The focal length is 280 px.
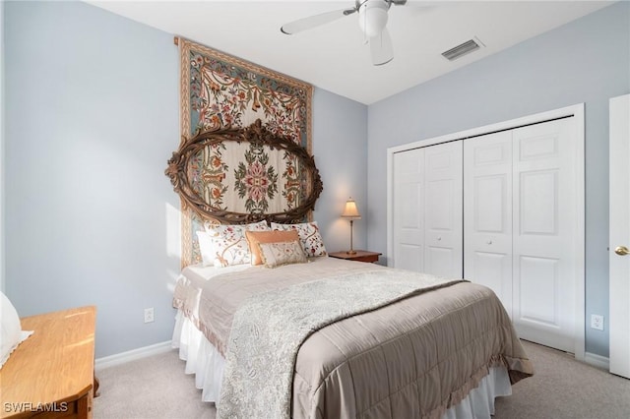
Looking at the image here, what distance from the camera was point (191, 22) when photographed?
2336 mm

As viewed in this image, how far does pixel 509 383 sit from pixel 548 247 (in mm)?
1402

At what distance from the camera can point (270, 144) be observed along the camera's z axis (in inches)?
121

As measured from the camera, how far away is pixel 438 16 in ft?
7.43

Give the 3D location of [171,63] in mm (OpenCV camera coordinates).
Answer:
(-1270, -1296, 2490)

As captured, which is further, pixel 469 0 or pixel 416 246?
pixel 416 246

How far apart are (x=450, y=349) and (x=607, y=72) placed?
8.37 ft

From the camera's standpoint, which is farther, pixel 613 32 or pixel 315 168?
pixel 315 168

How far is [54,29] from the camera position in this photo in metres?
2.00

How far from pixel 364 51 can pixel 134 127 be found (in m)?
2.21

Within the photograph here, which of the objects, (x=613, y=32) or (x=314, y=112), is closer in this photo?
(x=613, y=32)

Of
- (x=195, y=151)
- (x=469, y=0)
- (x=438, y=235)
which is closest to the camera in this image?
(x=469, y=0)

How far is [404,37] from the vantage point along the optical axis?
2.54 meters

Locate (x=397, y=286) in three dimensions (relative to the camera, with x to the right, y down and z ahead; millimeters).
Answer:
(479, 450, 1637)

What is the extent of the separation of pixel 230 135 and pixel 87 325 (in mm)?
1943

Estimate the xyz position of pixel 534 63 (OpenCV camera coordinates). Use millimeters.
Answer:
(2004, -1337, 2570)

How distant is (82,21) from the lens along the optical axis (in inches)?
82.9

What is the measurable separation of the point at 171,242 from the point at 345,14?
7.26 ft

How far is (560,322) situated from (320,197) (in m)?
2.60

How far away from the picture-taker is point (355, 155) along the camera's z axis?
3971 millimetres

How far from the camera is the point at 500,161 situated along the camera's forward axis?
279cm

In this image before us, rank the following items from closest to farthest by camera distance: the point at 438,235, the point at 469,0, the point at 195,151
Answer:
the point at 469,0 < the point at 195,151 < the point at 438,235

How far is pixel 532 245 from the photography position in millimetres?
2588
